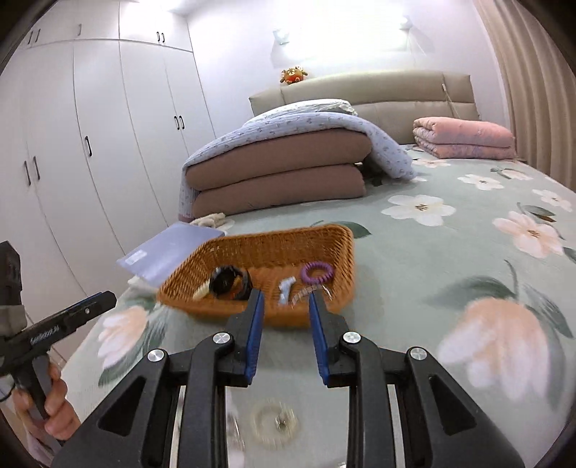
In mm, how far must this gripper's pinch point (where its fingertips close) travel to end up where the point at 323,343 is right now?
55

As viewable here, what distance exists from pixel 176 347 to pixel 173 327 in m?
0.048

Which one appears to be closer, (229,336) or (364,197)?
(229,336)

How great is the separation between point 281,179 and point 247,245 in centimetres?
32.3

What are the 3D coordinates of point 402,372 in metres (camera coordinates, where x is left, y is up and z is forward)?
(-0.041, -0.047, 0.060)

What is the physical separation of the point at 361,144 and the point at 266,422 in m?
0.658

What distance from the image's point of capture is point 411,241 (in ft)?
1.193

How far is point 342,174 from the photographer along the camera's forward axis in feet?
2.012

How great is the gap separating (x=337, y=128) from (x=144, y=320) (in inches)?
26.83

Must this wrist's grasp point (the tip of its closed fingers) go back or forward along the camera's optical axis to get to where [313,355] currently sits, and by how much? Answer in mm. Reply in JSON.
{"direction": "forward", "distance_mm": 94}

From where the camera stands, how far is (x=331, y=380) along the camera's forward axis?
2.56 inches

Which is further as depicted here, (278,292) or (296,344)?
(278,292)

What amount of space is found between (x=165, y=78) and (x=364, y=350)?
6.661 ft

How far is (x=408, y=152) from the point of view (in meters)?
1.122

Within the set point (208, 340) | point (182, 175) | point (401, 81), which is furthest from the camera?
point (401, 81)

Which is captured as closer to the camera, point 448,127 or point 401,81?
point 448,127

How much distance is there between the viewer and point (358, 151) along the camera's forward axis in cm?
59.0

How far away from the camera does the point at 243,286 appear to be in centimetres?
29.9

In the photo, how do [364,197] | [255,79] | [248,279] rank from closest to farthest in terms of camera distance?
[248,279] < [364,197] < [255,79]

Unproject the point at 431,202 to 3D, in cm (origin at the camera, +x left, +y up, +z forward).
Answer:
(-37.4, 9.8, 48.0)

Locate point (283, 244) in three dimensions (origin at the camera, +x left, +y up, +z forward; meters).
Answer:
(0.006, -0.008, 0.379)

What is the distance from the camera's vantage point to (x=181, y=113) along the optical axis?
1.456 m

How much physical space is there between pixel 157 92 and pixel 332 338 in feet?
6.137

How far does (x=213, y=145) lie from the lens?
648mm

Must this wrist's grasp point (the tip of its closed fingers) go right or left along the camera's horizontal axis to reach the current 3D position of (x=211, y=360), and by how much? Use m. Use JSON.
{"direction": "left", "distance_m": 0.027}

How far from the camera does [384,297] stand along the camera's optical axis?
27.0 centimetres

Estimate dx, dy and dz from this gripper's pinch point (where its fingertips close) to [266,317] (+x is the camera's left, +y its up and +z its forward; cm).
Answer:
(2.5, -5.3, 11.4)
